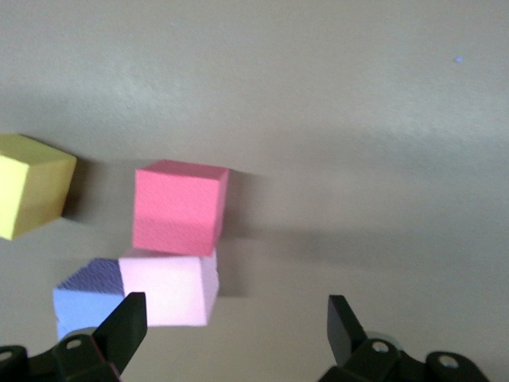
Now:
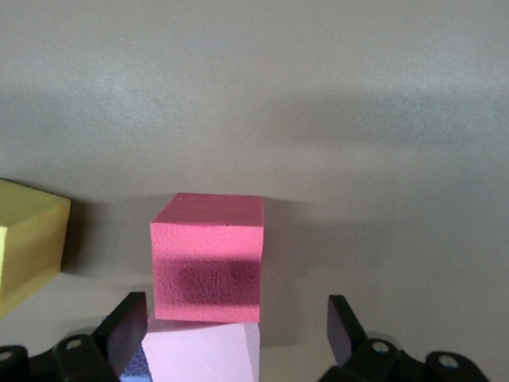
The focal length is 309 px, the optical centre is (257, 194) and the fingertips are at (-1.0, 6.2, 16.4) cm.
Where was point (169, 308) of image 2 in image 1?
[143, 239]
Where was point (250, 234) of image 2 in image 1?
[209, 185]
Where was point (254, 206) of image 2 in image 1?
[218, 171]
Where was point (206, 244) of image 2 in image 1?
[176, 190]
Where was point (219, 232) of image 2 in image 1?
[187, 182]
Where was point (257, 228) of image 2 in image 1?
[215, 181]
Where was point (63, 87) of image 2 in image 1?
[81, 68]
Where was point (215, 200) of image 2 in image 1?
[190, 166]
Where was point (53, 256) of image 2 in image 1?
[57, 202]
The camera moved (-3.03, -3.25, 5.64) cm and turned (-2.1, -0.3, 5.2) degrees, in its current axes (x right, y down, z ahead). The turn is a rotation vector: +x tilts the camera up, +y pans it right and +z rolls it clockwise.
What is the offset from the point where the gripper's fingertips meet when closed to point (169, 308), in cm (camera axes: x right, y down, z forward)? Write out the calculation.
In image 1: (143, 239)
Lens distortion: small
Without the rotation = (143, 239) rotated by (2.1, 0.3, -5.2) degrees = (149, 237)
Shift in y = 237 - 308 = -71 px
Pixels from centre = 237 - 194 = 43 px
Depth = (focal length * move down - pixels from centre * move ahead) / shift = (309 * (-3.25) - 43 * 5.64) / (-71) = (-1004.25 - 242.52) / (-71) = -1246.77 / (-71) = 17.6 cm
Right of the camera = (x - centre x) * depth / focal length = (169 - 257) * 17.6 / 309 = -5.0 cm
Down from the camera = (y - centre y) * depth / focal length = (308 - 194) * 17.6 / 309 = 6.5 cm
From the fingertips = (right, down, depth) - fingertips = (-5.0, 6.5, 17.6) - (-1.0, 6.2, 16.4) = (-4.0, 0.3, 1.2) cm
Between the fingers? maybe
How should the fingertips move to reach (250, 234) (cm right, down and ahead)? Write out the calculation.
In image 1: (209, 185)
Lens distortion: small
Without the rotation = (209, 185) rotated by (2.1, 0.3, -5.2) degrees = (209, 178)
Shift in y = 178 - 234 = -56 px
Pixels from centre = 178 - 194 = -16 px
Depth = (focal length * move down - pixels from centre * move ahead) / shift = (309 * (-3.25) - (-16) * 5.64) / (-56) = (-1004.25 - (-90.24)) / (-56) = -914.01 / (-56) = 16.3 cm
Right of the camera = (x - centre x) * depth / focal length = (250 - 257) * 16.3 / 309 = -0.4 cm
Down from the camera = (y - centre y) * depth / focal length = (234 - 194) * 16.3 / 309 = 2.1 cm
From the fingertips = (right, down, depth) - fingertips = (-0.4, 2.1, 16.3) - (-1.0, 6.2, 16.4) = (0.6, -4.1, -0.1) cm
Between the fingers? no
